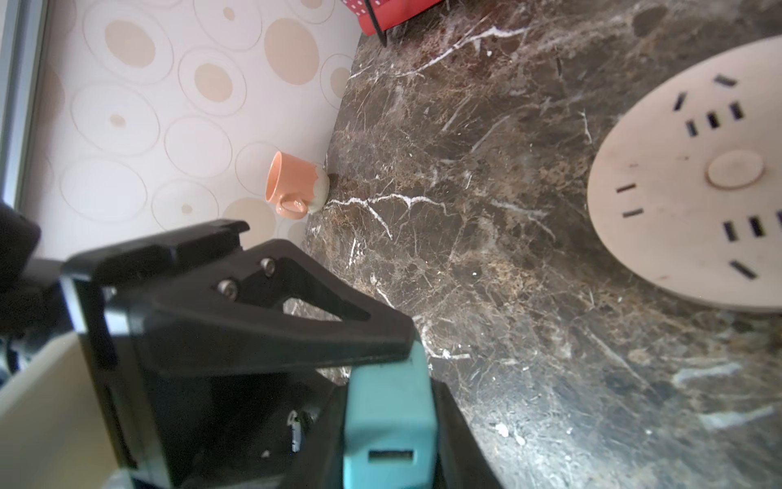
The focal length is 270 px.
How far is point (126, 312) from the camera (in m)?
0.078
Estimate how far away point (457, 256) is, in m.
0.249
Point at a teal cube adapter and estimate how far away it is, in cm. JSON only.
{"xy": [389, 459], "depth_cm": 7.4}
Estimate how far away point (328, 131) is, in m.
0.617
